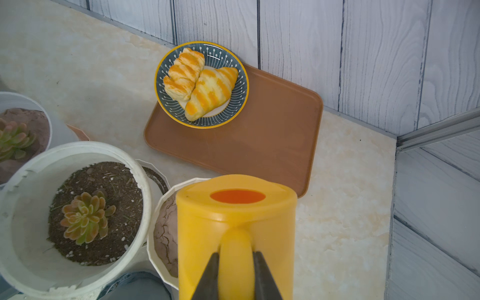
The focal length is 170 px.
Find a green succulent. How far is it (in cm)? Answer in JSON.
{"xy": [85, 222], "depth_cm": 21.3}
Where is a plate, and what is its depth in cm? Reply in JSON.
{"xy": [220, 57], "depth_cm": 38.7}
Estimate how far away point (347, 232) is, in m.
0.388
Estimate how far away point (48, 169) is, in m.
0.209
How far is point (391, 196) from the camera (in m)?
0.427
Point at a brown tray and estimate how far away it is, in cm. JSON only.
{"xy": [264, 145], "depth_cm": 39.8}
